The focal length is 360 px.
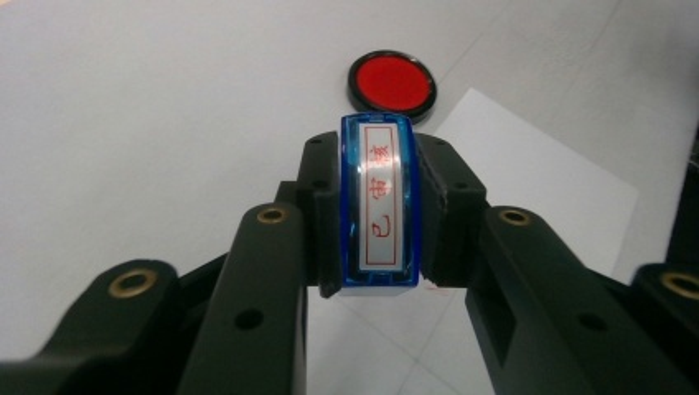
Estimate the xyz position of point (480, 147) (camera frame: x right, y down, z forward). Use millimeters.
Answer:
(98, -38, 267)

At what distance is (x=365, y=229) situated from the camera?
0.291ft

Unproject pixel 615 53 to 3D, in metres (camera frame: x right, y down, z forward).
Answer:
(0.258, -0.140, 0.344)

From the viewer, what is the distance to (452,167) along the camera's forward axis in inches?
3.70

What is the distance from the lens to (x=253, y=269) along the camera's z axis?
6.3cm

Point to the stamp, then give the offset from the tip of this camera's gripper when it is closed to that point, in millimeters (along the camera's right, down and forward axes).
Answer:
(381, 201), offset (3, 6, -19)

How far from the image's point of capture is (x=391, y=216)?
8.9 centimetres

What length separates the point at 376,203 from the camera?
0.088m

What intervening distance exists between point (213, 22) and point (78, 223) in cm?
18.8

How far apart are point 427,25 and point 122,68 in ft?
0.834

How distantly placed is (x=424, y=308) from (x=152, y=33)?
0.936ft

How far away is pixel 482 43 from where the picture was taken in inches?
12.74

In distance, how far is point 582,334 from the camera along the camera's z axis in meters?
0.050

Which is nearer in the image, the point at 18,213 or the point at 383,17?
the point at 18,213

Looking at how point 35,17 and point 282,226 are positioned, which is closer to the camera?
point 282,226

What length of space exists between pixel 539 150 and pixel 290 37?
0.219 m

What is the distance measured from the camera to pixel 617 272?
233 millimetres
